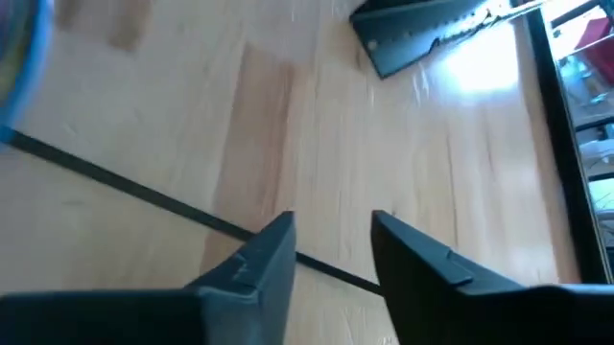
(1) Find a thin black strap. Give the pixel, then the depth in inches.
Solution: column 114, row 179, 4.4 in
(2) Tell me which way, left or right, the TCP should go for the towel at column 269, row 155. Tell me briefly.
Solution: I don't see any towel in this image.
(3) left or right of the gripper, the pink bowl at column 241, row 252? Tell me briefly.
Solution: I'd need a view that shows the pink bowl, and this one doesn't.
